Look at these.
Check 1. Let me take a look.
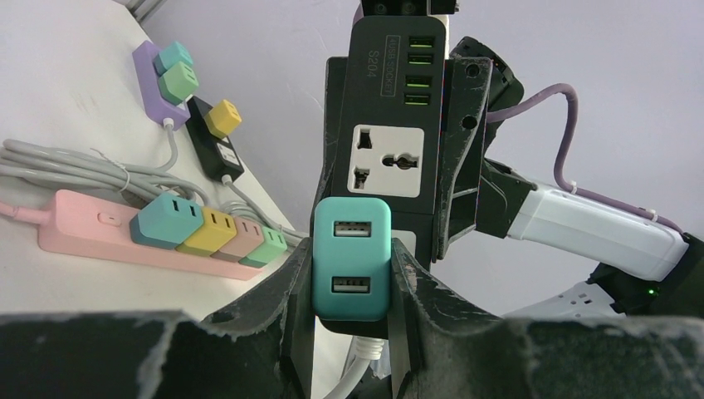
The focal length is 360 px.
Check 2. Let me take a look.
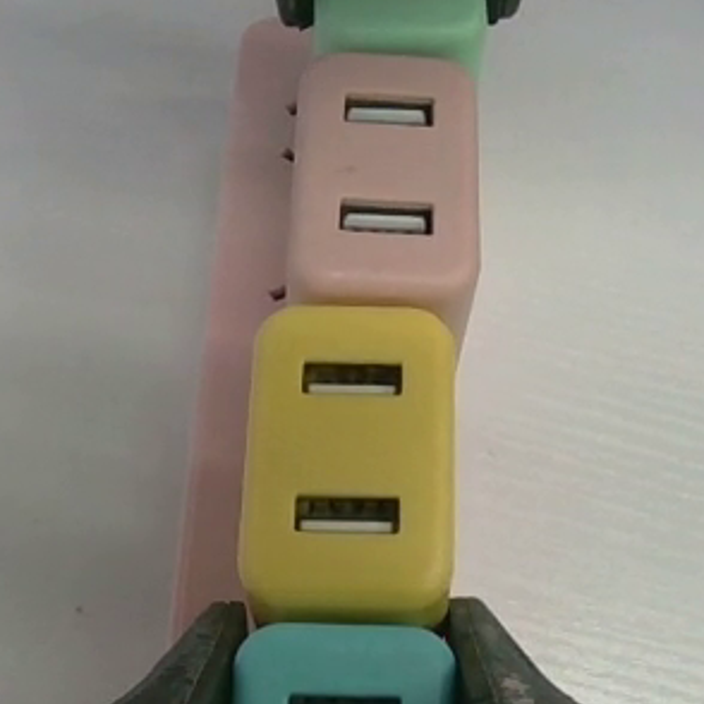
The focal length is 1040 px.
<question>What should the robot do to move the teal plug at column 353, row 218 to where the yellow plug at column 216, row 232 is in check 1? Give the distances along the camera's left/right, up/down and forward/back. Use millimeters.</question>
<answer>left 134 millimetres, down 25 millimetres and forward 225 millimetres</answer>
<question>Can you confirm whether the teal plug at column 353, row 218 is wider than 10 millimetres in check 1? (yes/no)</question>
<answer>yes</answer>
